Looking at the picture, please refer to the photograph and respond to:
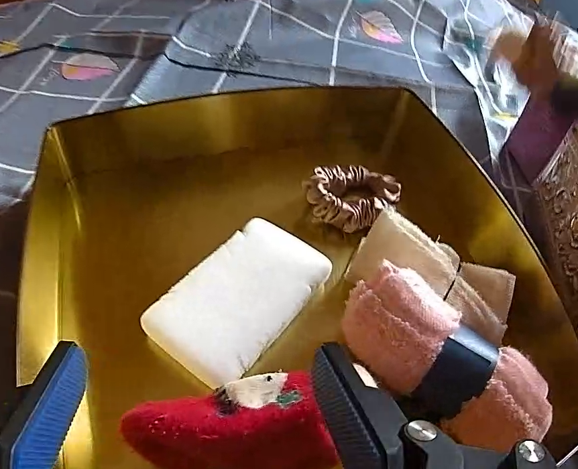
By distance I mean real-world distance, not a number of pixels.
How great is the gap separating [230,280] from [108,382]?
86 mm

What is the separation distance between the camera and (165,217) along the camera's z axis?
0.262 metres

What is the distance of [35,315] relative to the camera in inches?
6.65

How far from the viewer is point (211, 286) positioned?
213 mm

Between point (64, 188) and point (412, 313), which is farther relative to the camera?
point (64, 188)

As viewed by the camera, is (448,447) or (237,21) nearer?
(448,447)

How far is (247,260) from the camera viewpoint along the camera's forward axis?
22.7 centimetres

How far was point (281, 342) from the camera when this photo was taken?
0.218 metres

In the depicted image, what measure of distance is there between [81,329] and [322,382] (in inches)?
6.21

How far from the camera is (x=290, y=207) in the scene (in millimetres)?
281

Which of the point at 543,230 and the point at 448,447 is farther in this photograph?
the point at 543,230

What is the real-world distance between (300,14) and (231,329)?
1.335 feet

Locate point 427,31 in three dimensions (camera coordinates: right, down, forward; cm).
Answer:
(21.3, -28.5, 52.1)

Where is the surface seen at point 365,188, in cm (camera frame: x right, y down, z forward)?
(5.5, -3.2, 29.3)

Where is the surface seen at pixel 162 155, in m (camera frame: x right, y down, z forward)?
(-0.091, -0.058, 0.286)

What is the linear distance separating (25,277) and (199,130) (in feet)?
0.534

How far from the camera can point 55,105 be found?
0.331m

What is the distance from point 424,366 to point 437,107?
0.934 ft

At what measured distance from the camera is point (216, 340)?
19.4 centimetres

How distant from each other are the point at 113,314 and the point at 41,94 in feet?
0.881

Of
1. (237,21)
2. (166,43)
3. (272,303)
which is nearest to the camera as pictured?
(272,303)

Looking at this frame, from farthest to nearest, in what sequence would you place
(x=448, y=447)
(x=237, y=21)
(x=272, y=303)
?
(x=237, y=21), (x=272, y=303), (x=448, y=447)

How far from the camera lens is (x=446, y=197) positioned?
290mm
